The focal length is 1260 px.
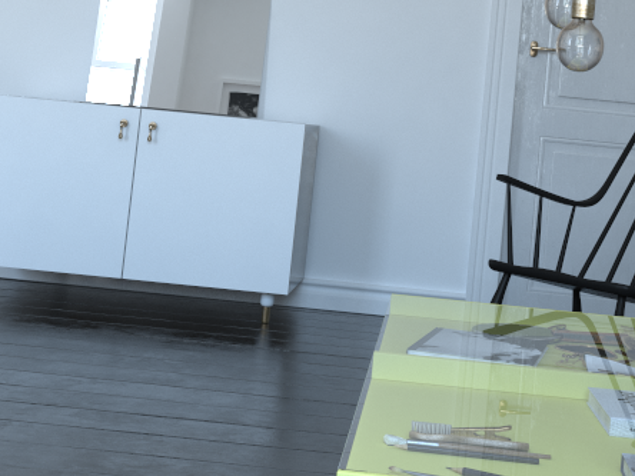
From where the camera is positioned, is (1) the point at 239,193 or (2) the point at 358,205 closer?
(1) the point at 239,193

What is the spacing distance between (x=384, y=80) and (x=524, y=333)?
2.13 m

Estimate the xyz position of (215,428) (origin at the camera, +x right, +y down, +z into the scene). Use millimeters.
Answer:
(-238, 440, 3140)

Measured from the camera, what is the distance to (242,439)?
3.06 metres

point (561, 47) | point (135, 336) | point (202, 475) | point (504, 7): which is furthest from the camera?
point (504, 7)

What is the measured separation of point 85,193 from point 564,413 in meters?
3.90

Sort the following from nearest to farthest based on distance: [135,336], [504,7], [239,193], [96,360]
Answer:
[96,360], [135,336], [239,193], [504,7]

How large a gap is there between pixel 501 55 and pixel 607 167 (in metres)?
0.63

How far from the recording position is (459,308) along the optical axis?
249 inches

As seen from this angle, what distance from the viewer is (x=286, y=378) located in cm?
379

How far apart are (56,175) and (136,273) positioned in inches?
18.1

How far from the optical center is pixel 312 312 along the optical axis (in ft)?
16.7

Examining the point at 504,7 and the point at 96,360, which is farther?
the point at 504,7

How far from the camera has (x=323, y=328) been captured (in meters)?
4.74

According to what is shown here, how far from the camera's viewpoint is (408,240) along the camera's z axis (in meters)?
5.13

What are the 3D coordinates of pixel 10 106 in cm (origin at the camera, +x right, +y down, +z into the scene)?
(-111, -48, 467)

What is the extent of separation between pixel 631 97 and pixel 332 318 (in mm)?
1491

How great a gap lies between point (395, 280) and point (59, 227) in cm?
134

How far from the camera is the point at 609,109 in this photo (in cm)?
507

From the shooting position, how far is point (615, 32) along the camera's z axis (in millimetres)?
5034

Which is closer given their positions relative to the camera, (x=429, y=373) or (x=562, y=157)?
(x=562, y=157)

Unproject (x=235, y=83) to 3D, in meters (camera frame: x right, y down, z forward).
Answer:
(-0.33, -0.62, 5.11)

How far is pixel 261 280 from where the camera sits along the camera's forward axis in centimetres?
463
